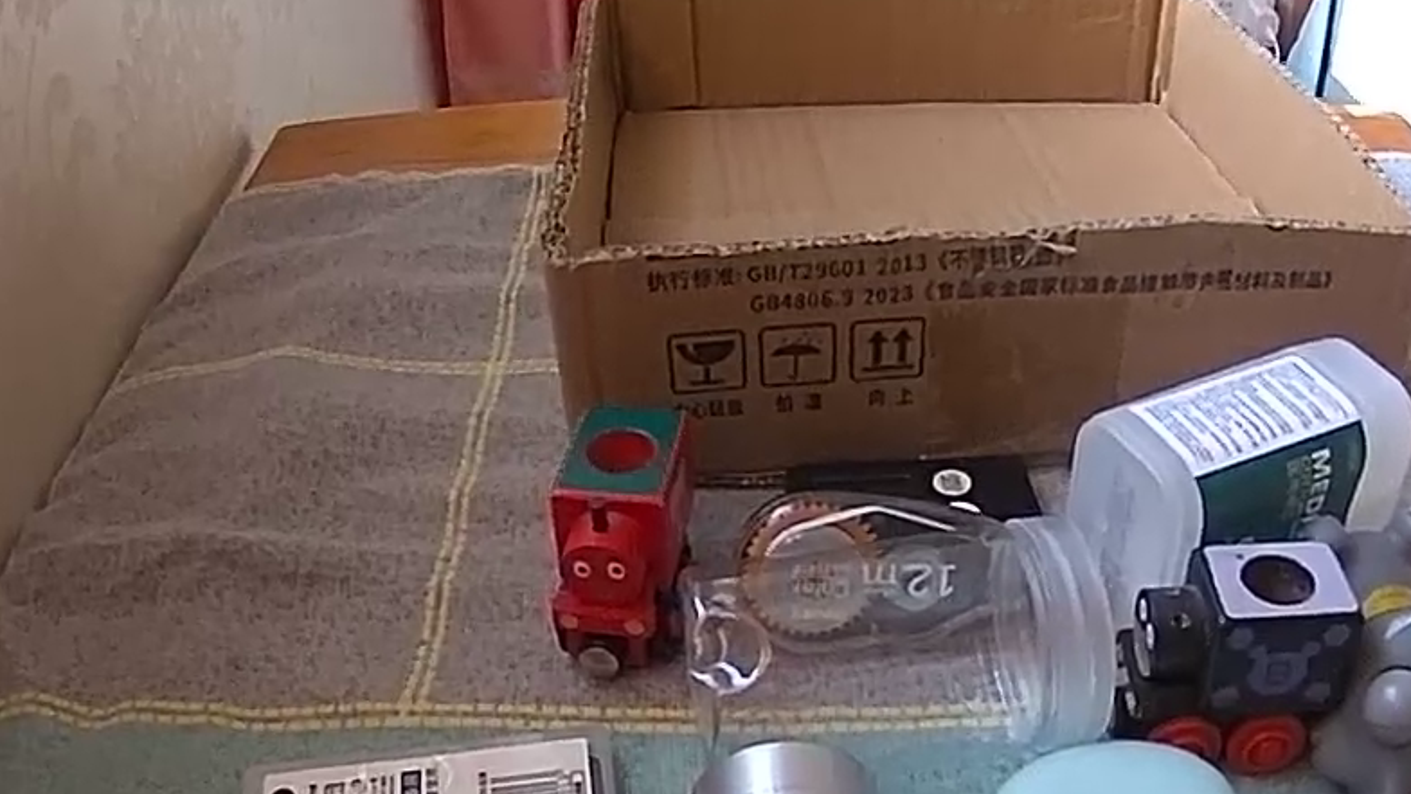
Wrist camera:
If the white bottle @ (1249, 451) and the red toy train @ (614, 553) swapped places, which way would the red toy train @ (614, 553) have to move across the image, right or left?
=> Right.
To line the white bottle @ (1249, 451) up vertically with the red toy train @ (614, 553) in the picture, must the white bottle @ (1249, 451) slide to the right?
=> No.
Panning which way, right or left, would carry the black toy engine @ (1240, 649) out of view before it ever reaches the centre?
=> Left.
Measuring sideways from the open empty cardboard box @ (979, 288), which edge of the frame, right or left, could a ruler reach in the shortest distance?
=> Right.
Were the photo reflected across its vertical midline, where would the open empty cardboard box @ (979, 288) end up, left or right?
=> Left.
